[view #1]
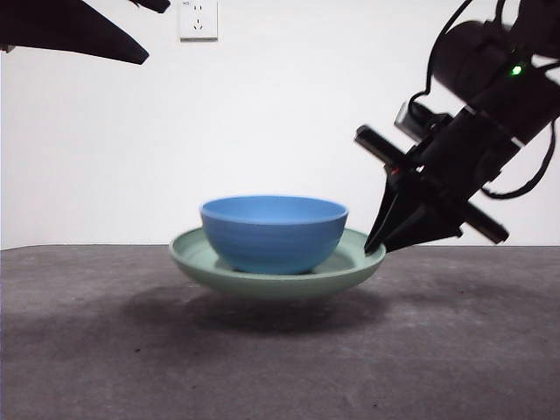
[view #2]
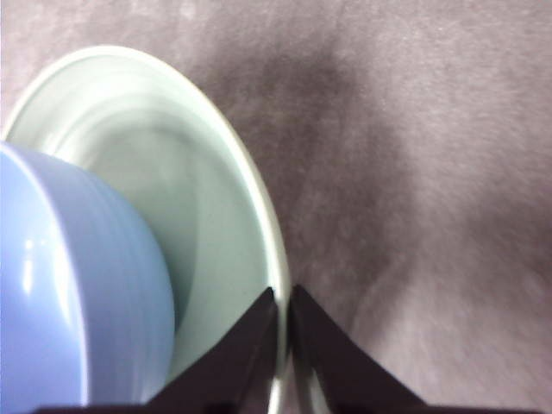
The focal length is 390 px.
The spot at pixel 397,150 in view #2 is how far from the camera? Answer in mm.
165 mm

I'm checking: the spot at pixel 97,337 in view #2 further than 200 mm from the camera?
no

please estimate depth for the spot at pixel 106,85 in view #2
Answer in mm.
167 mm

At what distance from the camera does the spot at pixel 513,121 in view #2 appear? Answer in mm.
143 mm

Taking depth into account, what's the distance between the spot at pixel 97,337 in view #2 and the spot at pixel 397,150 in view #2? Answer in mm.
129 mm

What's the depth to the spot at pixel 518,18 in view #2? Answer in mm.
148 mm

